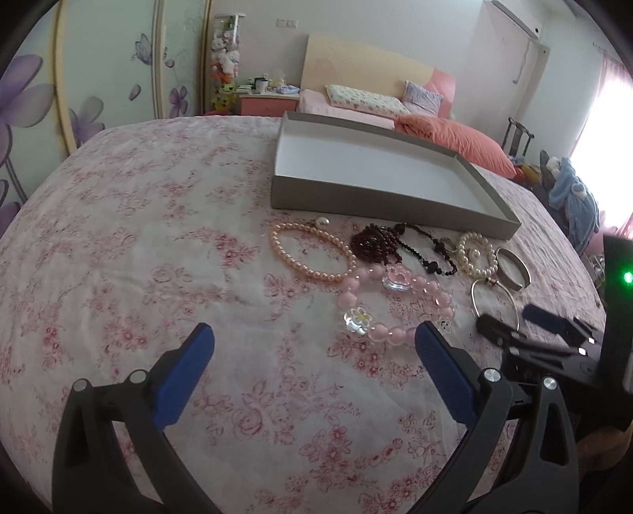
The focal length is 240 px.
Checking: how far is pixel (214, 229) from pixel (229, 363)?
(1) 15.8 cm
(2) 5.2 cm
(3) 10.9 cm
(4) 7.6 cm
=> 3
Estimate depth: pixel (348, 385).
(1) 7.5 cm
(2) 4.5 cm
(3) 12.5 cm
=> 3
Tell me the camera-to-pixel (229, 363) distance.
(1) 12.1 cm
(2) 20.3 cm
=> 1
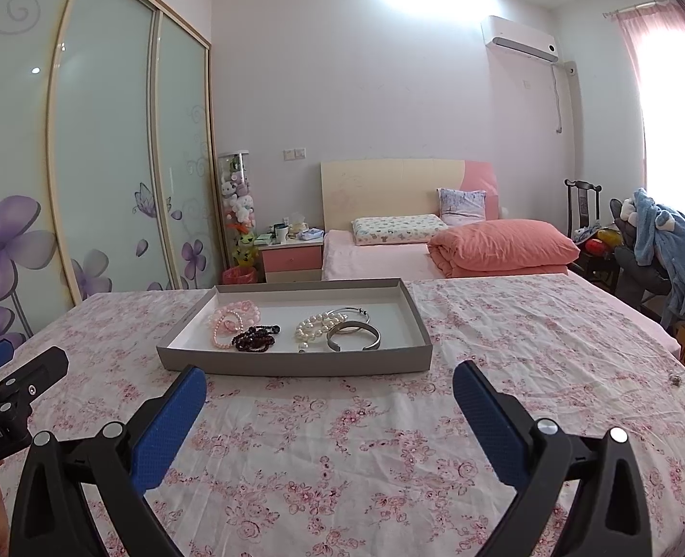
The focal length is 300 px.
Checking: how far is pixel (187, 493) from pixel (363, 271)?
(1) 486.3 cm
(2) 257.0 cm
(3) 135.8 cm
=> 3
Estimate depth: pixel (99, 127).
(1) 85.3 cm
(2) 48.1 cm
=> 1
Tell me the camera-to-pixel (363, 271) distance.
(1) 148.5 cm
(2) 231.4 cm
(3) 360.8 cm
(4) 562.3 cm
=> 1
